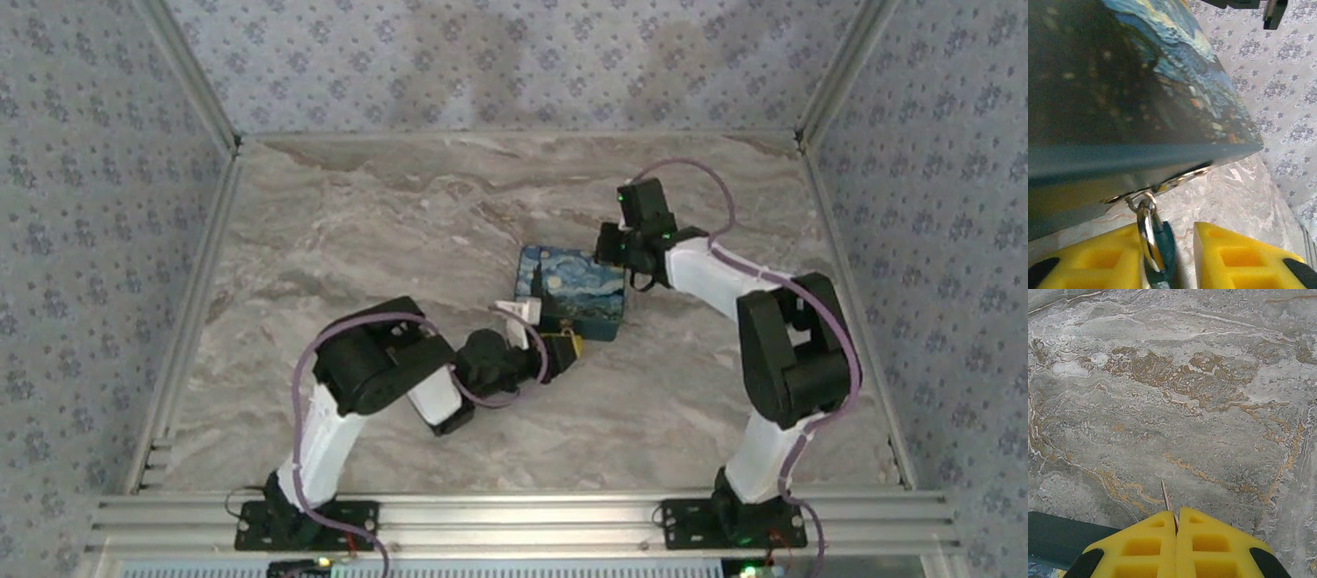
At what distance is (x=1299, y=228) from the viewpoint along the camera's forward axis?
0.50 metres

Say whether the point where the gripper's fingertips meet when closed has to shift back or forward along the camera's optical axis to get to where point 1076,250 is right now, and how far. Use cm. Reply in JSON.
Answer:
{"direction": "back", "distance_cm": 2.6}

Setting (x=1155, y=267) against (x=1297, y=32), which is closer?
(x=1155, y=267)

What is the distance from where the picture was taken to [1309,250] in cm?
47.0

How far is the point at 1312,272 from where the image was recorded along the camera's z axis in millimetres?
58

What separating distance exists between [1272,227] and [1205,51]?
30.4 cm

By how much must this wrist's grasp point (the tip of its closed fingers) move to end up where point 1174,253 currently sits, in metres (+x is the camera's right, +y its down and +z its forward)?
(0.001, 0.000, -0.017)

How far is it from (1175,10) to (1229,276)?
10.9cm

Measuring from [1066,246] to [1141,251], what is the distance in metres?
0.04

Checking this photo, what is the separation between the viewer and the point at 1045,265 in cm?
5.9

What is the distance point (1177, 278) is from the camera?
7.3 centimetres

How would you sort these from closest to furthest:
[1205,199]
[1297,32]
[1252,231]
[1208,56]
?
[1208,56], [1205,199], [1252,231], [1297,32]

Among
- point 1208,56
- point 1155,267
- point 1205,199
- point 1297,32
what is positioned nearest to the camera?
point 1155,267

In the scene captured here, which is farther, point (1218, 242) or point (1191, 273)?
point (1191, 273)

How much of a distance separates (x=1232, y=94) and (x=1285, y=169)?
1.663ft

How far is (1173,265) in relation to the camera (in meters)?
0.07

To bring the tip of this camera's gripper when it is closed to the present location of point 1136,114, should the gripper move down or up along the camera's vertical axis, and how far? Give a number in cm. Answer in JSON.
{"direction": "up", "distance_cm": 4.1}

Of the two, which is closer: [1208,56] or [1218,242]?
[1218,242]

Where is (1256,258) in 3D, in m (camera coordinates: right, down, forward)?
(0.023, 0.031, 0.064)

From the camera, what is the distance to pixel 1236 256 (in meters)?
0.07

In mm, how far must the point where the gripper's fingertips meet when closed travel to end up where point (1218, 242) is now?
26

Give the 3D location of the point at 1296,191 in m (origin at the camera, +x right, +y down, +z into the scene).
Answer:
(0.292, 0.111, 0.557)

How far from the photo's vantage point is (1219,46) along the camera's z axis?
592 mm

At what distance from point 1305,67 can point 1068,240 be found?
581mm

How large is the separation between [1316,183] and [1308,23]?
0.35 metres

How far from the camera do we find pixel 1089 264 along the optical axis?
0.205ft

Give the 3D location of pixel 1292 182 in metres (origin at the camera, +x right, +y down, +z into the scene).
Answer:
(0.283, 0.090, 0.558)
